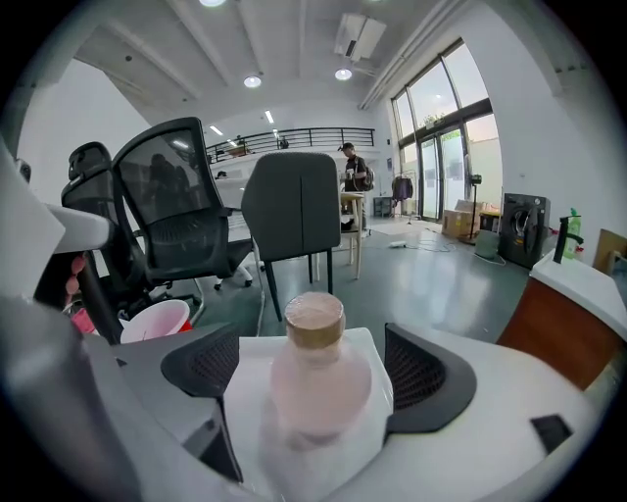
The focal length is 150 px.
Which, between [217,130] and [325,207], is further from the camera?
[217,130]

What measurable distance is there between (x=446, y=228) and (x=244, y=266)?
11.271ft

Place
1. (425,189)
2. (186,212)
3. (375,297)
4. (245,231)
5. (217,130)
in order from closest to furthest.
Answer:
1. (186,212)
2. (375,297)
3. (245,231)
4. (425,189)
5. (217,130)

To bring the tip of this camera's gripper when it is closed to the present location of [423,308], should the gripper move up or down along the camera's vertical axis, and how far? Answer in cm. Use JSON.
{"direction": "down", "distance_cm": 30.8}

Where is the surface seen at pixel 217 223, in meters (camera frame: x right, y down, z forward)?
(-0.380, -0.110, 0.529)

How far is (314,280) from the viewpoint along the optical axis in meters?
1.22

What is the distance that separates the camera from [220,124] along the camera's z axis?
3.79m

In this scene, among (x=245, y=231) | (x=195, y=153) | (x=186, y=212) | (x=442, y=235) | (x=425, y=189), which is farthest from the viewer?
(x=425, y=189)

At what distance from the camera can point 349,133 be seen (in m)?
4.40

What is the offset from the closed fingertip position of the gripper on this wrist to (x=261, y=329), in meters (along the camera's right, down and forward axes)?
(-0.288, 0.404, 0.667)

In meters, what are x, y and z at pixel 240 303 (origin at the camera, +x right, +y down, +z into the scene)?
(-0.534, 0.393, 1.012)

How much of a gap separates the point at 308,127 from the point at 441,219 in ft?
16.48

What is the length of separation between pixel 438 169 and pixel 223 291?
16.127ft

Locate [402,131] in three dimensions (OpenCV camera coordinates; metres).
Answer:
(2.904, -3.841, 3.599)

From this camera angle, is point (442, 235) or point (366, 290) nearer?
point (366, 290)

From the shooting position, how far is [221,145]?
168.35 inches

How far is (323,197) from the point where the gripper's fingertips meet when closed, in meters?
0.53

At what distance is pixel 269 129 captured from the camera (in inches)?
169.51

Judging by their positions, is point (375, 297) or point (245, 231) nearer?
point (375, 297)

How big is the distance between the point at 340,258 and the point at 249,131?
5.65 metres

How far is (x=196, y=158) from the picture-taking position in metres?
0.38

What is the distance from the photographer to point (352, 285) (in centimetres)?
110.5

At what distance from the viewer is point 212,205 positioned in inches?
19.77

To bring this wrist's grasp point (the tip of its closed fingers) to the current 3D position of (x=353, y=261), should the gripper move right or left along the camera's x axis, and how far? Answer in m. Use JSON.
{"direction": "right", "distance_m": 0.429}

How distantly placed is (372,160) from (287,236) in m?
5.67

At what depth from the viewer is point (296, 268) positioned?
4.865 ft

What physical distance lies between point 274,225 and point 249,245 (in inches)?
15.09
